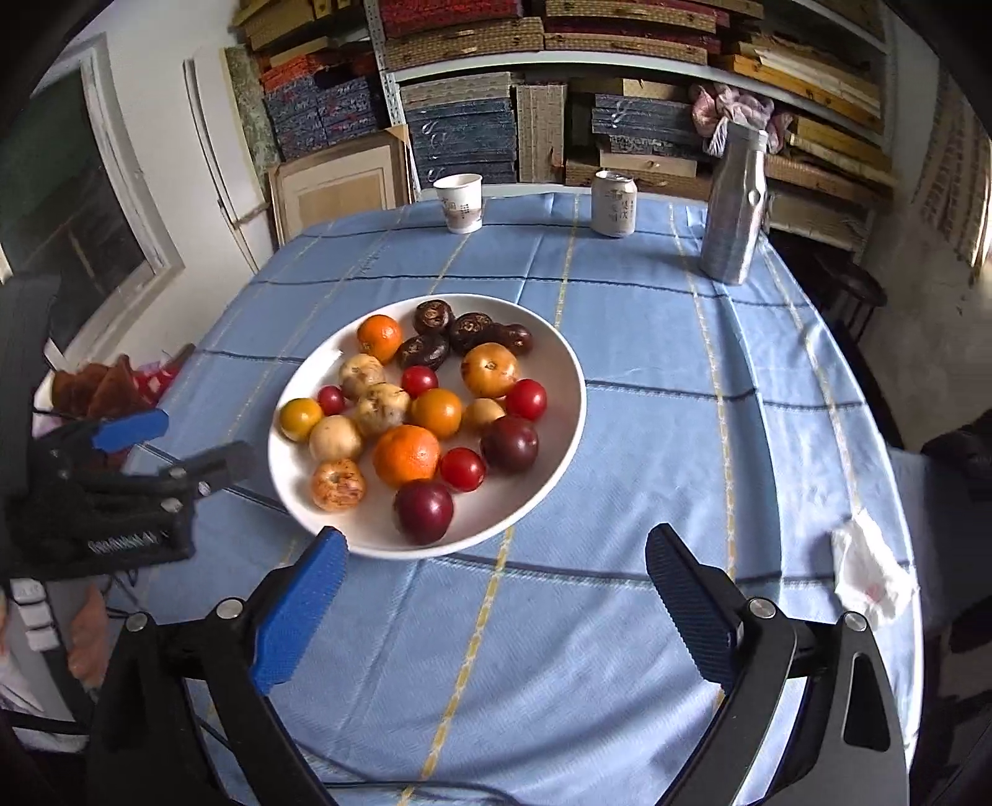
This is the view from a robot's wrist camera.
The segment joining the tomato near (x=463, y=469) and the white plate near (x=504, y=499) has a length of 0.034 m.
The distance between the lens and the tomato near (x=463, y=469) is 0.249 m.
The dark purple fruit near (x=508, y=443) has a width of 0.038 m.
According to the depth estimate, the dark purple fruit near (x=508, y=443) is 0.248 m from the camera.
